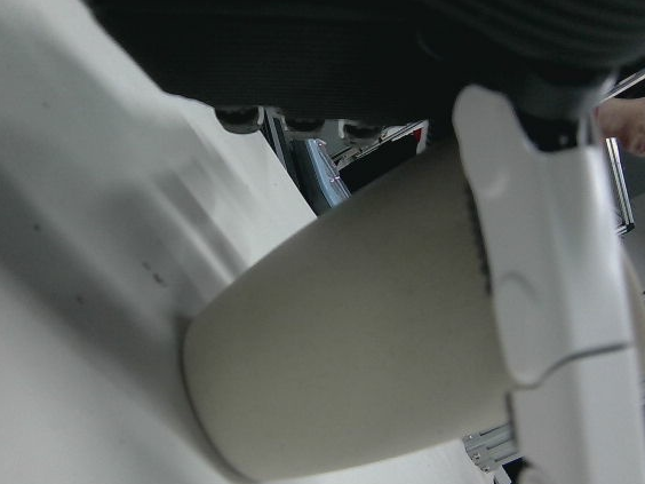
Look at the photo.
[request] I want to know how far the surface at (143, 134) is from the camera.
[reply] Close to 20.6 cm.
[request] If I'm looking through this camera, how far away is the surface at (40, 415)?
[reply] The depth is 9.3 cm.
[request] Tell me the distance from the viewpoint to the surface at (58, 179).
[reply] Somewhere near 13.7 cm.
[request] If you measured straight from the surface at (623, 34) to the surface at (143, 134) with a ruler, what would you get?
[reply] Estimated: 17.9 cm.
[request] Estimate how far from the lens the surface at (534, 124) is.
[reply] The surface at (534, 124) sits about 7.4 cm away.
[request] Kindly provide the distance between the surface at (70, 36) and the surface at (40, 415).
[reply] Roughly 14.7 cm.
